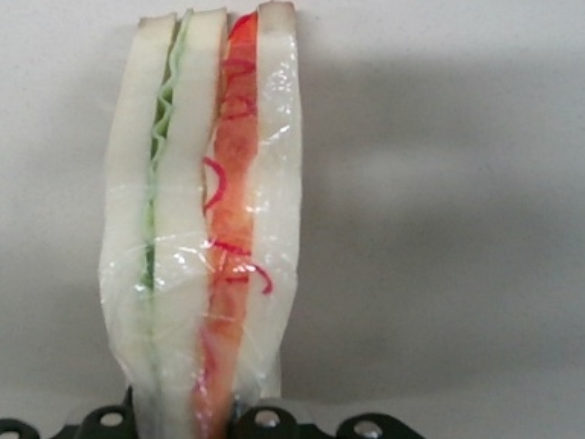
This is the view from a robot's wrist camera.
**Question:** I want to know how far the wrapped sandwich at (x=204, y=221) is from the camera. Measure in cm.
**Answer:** About 14.0cm from the camera.

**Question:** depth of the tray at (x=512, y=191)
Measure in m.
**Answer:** I'd say 0.215m.

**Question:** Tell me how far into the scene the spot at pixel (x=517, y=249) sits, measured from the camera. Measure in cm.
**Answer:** It's roughly 22.4cm from the lens.

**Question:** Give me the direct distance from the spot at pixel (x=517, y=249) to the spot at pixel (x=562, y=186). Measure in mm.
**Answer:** My estimate is 27mm.

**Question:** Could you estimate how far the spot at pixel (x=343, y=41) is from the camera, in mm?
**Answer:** Maybe 191mm.

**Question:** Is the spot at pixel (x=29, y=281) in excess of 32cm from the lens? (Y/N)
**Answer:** N.

